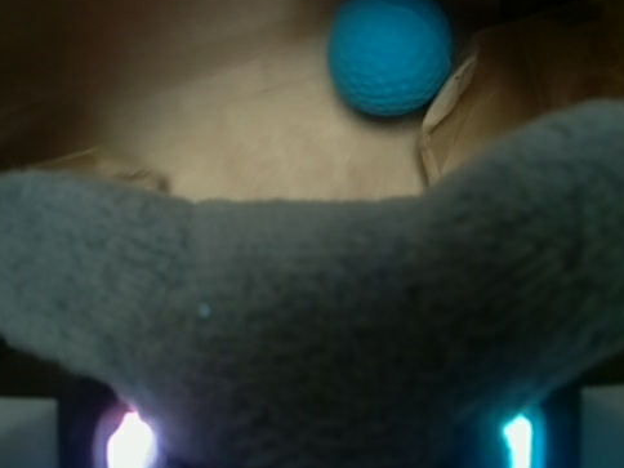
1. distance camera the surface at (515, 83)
15.3 cm
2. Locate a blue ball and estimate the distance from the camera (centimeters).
(391, 52), 12.8 cm
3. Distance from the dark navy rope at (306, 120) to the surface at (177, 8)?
I don't see any dark navy rope in this image.
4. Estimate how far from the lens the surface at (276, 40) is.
15.2 cm
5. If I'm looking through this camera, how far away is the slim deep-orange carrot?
I can't see the slim deep-orange carrot here.
